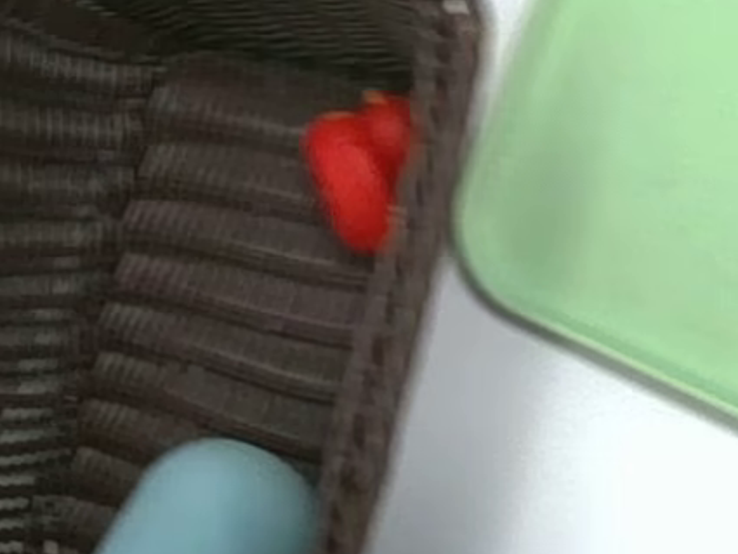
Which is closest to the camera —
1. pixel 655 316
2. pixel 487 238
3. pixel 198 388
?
pixel 655 316

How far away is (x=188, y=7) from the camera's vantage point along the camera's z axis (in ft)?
1.315

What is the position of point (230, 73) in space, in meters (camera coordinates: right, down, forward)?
(-0.055, -0.080, 0.434)

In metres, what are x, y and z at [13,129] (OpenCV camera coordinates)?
(-0.132, -0.055, 0.405)

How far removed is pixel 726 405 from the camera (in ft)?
1.157

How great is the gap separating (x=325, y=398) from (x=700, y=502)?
0.130m

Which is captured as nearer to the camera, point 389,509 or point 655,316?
point 655,316

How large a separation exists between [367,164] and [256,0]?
66 mm

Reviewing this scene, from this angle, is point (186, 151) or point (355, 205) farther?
point (186, 151)

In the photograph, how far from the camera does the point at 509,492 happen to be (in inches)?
15.52

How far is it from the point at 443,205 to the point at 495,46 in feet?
0.349

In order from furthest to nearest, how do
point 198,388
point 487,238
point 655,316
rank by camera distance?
point 198,388, point 487,238, point 655,316

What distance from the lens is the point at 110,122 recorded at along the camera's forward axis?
1.442ft

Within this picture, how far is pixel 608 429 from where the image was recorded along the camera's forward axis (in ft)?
1.244

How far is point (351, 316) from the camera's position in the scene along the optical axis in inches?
16.07

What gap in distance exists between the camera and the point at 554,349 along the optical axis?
387 millimetres

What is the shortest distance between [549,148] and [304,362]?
0.386 feet

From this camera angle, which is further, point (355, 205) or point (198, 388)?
point (198, 388)

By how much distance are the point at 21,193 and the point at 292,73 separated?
0.370ft

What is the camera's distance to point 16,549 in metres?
0.462

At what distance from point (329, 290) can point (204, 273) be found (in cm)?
5.6

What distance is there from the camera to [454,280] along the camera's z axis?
40.4 cm

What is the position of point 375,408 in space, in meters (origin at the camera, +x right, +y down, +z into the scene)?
(0.001, 0.035, 0.313)
